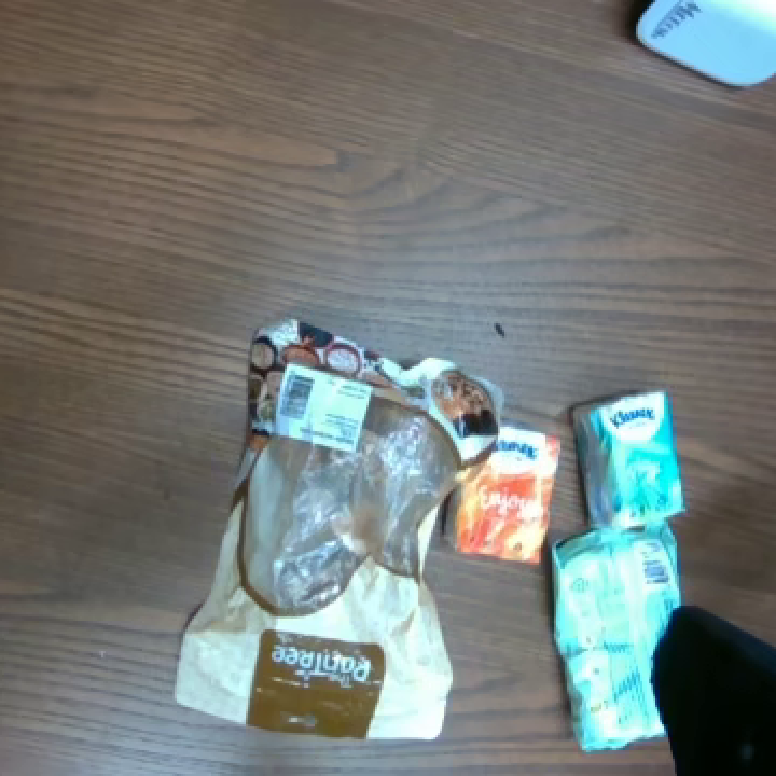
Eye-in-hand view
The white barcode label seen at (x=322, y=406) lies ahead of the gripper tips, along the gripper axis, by 26.5 centimetres.
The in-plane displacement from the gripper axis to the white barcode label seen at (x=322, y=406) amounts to 0.2 centimetres to the right and 10.2 centimetres down.
